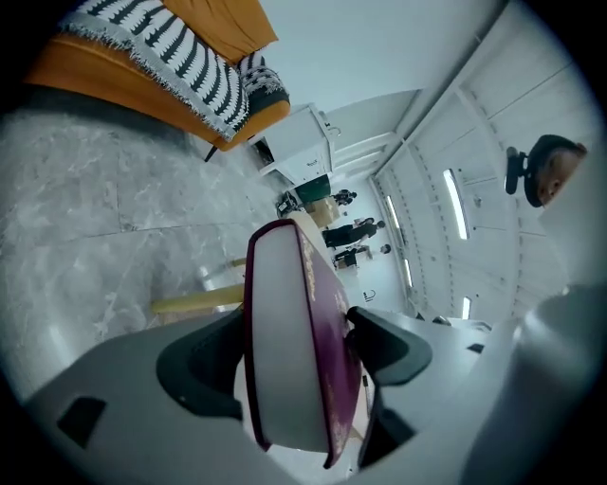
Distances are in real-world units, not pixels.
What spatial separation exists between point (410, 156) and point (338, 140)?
5.968 ft

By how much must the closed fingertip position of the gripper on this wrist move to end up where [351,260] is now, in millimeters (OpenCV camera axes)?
(1362, 460, 3644)

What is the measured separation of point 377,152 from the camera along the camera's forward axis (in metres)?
3.230

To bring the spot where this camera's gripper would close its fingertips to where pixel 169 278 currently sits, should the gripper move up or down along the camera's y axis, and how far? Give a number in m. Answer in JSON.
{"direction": "down", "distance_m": 0.063}

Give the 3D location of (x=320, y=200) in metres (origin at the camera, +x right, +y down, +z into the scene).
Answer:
(0.394, -0.865, 2.873)

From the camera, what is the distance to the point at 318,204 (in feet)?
9.515

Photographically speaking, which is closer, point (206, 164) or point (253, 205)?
point (206, 164)

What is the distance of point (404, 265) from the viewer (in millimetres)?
4661

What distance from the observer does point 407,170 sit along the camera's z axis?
315.0 centimetres

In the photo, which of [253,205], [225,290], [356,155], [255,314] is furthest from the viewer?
[356,155]

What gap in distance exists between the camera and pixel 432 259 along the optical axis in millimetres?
3362

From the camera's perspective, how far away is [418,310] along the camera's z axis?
428.8 centimetres

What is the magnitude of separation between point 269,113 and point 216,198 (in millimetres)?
504

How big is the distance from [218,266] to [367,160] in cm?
452.9

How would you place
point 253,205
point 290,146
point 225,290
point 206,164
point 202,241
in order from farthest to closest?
point 290,146 → point 253,205 → point 206,164 → point 202,241 → point 225,290

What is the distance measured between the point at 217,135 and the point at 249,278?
2.394ft

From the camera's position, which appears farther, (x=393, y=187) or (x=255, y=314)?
(x=393, y=187)

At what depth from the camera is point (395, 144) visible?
2.749 metres

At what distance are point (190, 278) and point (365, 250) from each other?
381.4cm

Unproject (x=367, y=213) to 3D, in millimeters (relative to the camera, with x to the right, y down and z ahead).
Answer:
(2455, -1057, 4959)

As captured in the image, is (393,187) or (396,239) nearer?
(393,187)

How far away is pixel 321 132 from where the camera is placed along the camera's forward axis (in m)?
1.182

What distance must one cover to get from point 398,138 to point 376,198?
252.6cm

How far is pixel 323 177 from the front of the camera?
2.468 meters

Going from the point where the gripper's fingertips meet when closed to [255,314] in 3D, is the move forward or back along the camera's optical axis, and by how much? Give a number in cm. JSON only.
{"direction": "back", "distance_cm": 4.6}

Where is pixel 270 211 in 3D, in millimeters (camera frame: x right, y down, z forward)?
(-289, -292, 1338)

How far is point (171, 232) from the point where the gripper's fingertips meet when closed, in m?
0.572
